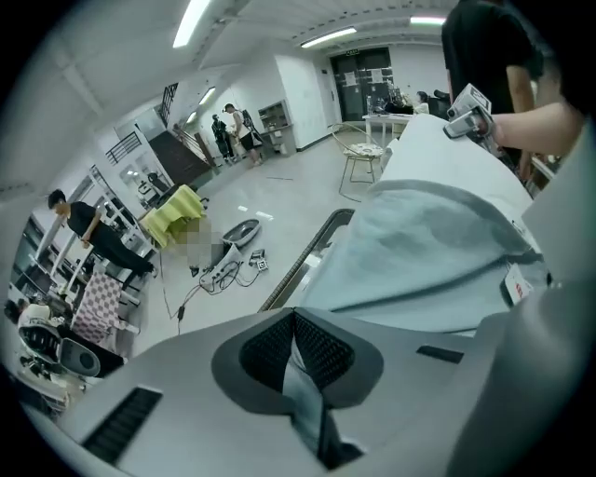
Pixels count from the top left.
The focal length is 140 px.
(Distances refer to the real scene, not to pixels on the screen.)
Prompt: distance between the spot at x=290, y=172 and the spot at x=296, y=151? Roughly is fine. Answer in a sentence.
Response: The straight-line distance between the spot at x=290, y=172 and the spot at x=296, y=151 is 1.4 m.

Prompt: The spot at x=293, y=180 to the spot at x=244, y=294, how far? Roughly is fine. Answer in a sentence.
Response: Measured in 3D, the distance from the spot at x=293, y=180 to the spot at x=244, y=294 is 1.8 m.

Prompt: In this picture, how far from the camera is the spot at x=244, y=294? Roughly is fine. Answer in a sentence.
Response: In this image, the depth of the spot at x=244, y=294 is roughly 1.0 m.

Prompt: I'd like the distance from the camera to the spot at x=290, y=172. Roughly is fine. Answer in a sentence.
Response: From the lens, the spot at x=290, y=172 is about 2.4 m away.

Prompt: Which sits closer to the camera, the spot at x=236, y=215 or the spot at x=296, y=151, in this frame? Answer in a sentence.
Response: Depth-wise, of the spot at x=236, y=215 and the spot at x=296, y=151, the nearer is the spot at x=236, y=215.

